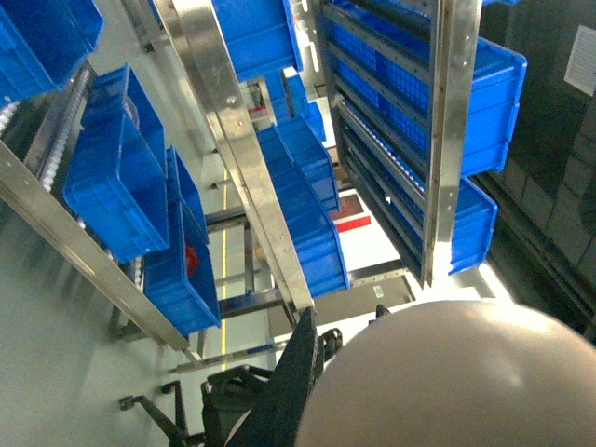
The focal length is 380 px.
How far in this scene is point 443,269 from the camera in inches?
56.98

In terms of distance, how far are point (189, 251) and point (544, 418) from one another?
5.692 ft

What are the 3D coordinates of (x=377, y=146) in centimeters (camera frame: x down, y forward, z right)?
(-36.4, 158.8, 29.6)

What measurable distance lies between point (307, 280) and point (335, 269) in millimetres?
111

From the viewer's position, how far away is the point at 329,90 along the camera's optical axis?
5.916ft

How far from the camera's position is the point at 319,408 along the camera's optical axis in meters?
0.069

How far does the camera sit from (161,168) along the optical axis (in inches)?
58.37

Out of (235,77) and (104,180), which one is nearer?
(235,77)

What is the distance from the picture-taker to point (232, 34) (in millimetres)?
776

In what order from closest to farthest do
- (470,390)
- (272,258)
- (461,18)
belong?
(470,390) → (461,18) → (272,258)

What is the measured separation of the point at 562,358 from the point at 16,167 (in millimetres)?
1107

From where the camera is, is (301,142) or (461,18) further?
(301,142)

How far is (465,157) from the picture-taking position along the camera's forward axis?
109.3cm

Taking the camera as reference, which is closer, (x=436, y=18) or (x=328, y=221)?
(x=436, y=18)

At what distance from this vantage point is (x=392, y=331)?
0.245ft

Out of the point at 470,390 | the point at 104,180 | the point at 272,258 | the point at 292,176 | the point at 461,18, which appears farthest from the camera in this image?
the point at 292,176

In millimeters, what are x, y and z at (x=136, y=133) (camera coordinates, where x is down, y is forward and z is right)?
(-362, 1363, -627)

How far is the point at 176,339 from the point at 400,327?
1567 mm

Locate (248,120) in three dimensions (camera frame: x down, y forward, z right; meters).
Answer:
(-0.245, 0.819, -0.130)

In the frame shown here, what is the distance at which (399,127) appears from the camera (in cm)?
133.1

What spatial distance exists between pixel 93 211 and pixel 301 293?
2.386ft

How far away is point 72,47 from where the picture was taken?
1142 millimetres
